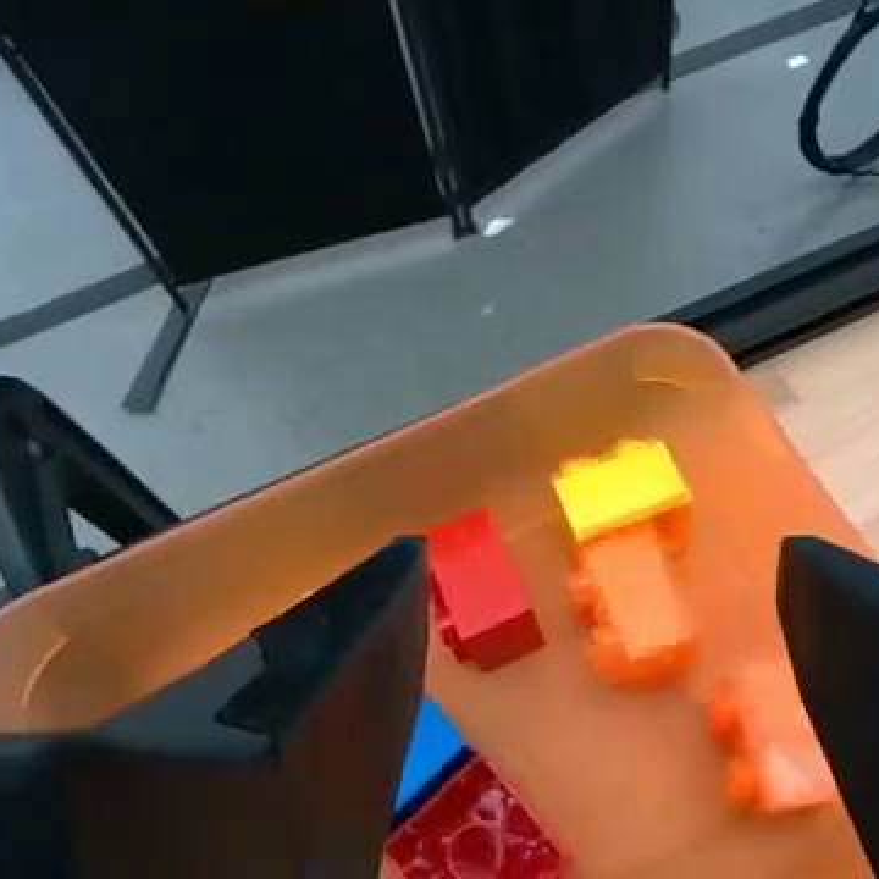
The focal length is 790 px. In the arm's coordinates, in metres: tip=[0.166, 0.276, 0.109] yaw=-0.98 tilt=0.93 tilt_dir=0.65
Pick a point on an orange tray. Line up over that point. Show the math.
Orange tray: pixel (604, 753)
Going straight down, the gripper lands at: (604, 757)
Gap right in the picture ~ 0.000 m
Gap up in the picture ~ 0.001 m
Picture right, in the arm's axes = (cos(yaw), sin(yaw)) = (cos(-0.98), sin(-0.98)) = (0.557, -0.830)
Picture up, in the arm's axes = (-sin(yaw), cos(yaw)) = (0.830, 0.557)
Move = gap right * picture right + gap up * picture up = 0.000 * (0.557, -0.830) + 0.001 * (0.830, 0.557) = (0.001, 0.001) m
Target = tip + move = (0.166, 0.276) + (0.001, 0.001) = (0.167, 0.277) m
Length of the move = sqrt(0.001**2 + 0.001**2) = 0.001 m
Already lined up (within 0.02 m)? 0.001 < 0.02, so yes
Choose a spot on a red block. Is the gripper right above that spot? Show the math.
Red block: pixel (484, 614)
Going straight down, the gripper lands at: (604, 757)
Gap right in the picture ~ -0.028 m
Gap up in the picture ~ 0.028 m
Picture right, in the arm's axes = (cos(yaw), sin(yaw)) = (cos(-0.98), sin(-0.98)) = (0.557, -0.830)
Picture up, in the arm's axes = (-sin(yaw), cos(yaw)) = (0.830, 0.557)
Move = gap right * picture right + gap up * picture up = -0.028 * (0.557, -0.830) + 0.028 * (0.830, 0.557) = (0.008, 0.039) m
Target = tip + move = (0.166, 0.276) + (0.008, 0.039) = (0.174, 0.315) m
Length of the move = sqrt(0.008**2 + 0.039**2) = 0.040 m
Lined up (within 0.02 m)? 0.040 >= 0.02, so no
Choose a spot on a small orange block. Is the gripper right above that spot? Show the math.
Small orange block: pixel (777, 767)
Going straight down, the gripper lands at: (604, 757)
Gap right in the picture ~ 0.036 m
Gap up in the picture ~ -0.010 m
Picture right, in the arm's axes = (cos(yaw), sin(yaw)) = (cos(-0.98), sin(-0.98)) = (0.557, -0.830)
Picture up, in the arm's axes = (-sin(yaw), cos(yaw)) = (0.830, 0.557)
Move = gap right * picture right + gap up * picture up = 0.036 * (0.557, -0.830) + (-0.010) * (0.830, 0.557) = (0.012, -0.035) m
Target = tip + move = (0.166, 0.276) + (0.012, -0.035) = (0.178, 0.241) m
Length of the move = sqrt(0.012**2 + (-0.035)**2) = 0.037 m
Lined up (within 0.02 m)? 0.037 >= 0.02, so no
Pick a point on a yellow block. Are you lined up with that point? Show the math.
Yellow block: pixel (621, 489)
Going straight down, the gripper lands at: (604, 757)
Gap right in the picture ~ 0.007 m
Gap up in the picture ~ 0.058 m
Picture right, in the arm's axes = (cos(yaw), sin(yaw)) = (cos(-0.98), sin(-0.98)) = (0.557, -0.830)
Picture up, in the arm's axes = (-sin(yaw), cos(yaw)) = (0.830, 0.557)
Move = gap right * picture right + gap up * picture up = 0.007 * (0.557, -0.830) + 0.058 * (0.830, 0.557) = (0.052, 0.026) m
Target = tip + move = (0.166, 0.276) + (0.052, 0.026) = (0.218, 0.302) m
Length of the move = sqrt(0.052**2 + 0.026**2) = 0.058 m
Lined up (within 0.02 m)? 0.058 >= 0.02, so no
